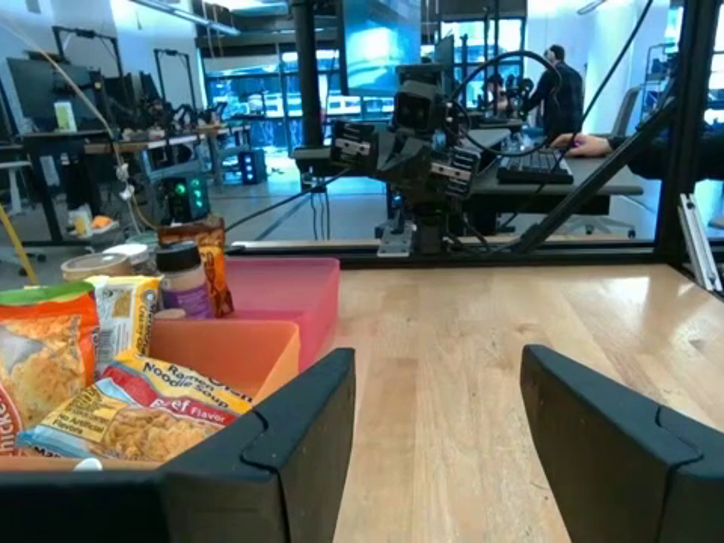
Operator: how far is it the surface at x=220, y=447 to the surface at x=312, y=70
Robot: 121.1 cm
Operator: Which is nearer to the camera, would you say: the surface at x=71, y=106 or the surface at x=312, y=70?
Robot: the surface at x=312, y=70
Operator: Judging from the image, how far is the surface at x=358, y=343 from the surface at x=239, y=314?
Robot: 17.9 cm
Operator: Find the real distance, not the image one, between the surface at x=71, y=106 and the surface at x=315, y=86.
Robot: 382.9 cm
